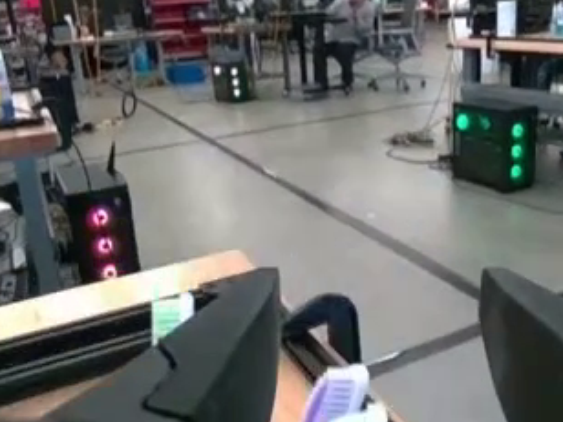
Operator: The point at <373, 254> vs the point at <103, 68>: is the first one farther from the camera? Yes or no?
Robot: no
Operator: Where along the depth axis is the point at <527, 179>, counting from the camera? I need it in m. Just the number.
Robot: 3.23
Operator: Work out which of the point at <136, 103> and the point at <119, 234> is closer to the camera.
Robot: point at <119, 234>
Operator: depth of the point at <81, 11>
I need it in m. Just the number.
Robot: 5.97
Operator: Say the depth of the point at <148, 247>. I need it in m. Just the number.
Robot: 2.97
Operator: Distance of the point at <81, 11> relative to the point at <373, 254>? I need it in m. Just the number.
Robot: 4.63
